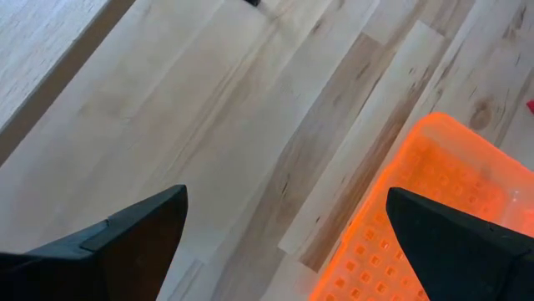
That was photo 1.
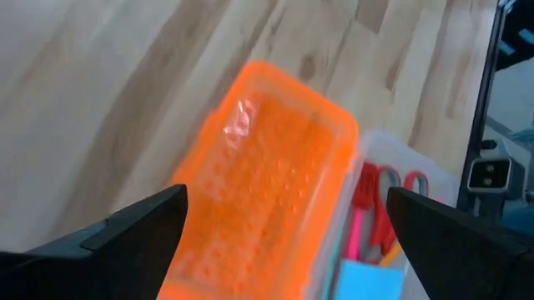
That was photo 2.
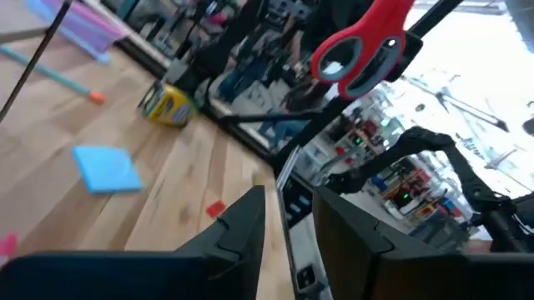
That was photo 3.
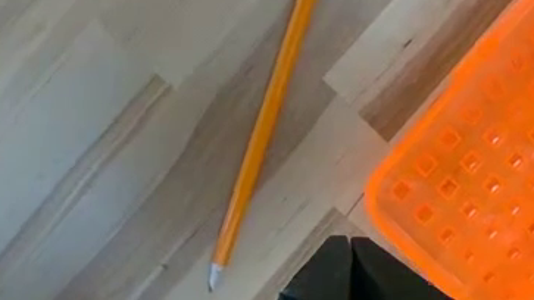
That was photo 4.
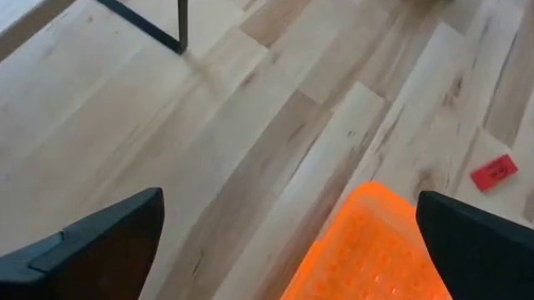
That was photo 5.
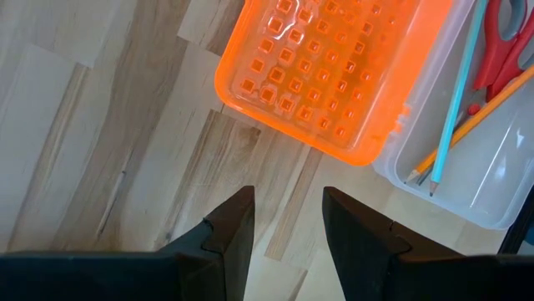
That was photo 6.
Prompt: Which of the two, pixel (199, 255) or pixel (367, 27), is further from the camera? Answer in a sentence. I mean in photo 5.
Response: I think pixel (367, 27).

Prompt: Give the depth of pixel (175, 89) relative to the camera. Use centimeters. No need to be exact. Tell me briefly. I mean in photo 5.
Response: Roughly 30 centimetres.

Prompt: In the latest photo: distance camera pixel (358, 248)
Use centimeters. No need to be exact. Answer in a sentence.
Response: Its depth is about 7 centimetres.

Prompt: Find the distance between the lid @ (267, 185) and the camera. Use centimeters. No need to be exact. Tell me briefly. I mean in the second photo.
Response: 27 centimetres from the camera.

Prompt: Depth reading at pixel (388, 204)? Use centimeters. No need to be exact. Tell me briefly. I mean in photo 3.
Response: Roughly 442 centimetres.

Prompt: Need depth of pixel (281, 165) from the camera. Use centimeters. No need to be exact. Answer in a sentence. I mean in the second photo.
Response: Pixel (281, 165) sits about 28 centimetres away.

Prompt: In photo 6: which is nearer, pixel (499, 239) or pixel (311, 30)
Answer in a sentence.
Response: Pixel (311, 30) is in front.

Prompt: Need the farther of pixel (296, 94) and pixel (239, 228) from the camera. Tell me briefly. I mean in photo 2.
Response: pixel (296, 94)

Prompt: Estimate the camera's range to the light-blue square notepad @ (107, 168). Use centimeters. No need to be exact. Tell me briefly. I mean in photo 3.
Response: Estimated at 38 centimetres.

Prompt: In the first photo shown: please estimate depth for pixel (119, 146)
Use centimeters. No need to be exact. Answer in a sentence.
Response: Its depth is about 25 centimetres.

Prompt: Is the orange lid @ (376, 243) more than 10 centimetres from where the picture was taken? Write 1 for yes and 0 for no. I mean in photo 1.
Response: 1

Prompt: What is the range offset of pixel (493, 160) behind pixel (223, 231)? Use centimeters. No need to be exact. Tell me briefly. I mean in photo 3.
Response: Approximately 366 centimetres.

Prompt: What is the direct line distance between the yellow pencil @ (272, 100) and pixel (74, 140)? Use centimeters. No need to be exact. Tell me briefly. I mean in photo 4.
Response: roughly 9 centimetres

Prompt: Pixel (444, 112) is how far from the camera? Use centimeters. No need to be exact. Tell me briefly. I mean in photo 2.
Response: Somewhere near 36 centimetres.

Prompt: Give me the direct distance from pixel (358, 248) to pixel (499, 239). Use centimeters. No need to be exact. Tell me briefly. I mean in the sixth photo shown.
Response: Close to 29 centimetres.

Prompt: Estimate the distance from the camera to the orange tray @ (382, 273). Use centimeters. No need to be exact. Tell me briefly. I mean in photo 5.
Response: 28 centimetres.

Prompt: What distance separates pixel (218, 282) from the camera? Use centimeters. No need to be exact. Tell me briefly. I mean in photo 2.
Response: Close to 24 centimetres.

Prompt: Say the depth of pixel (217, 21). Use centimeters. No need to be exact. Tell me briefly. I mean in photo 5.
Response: Somewhere near 33 centimetres.

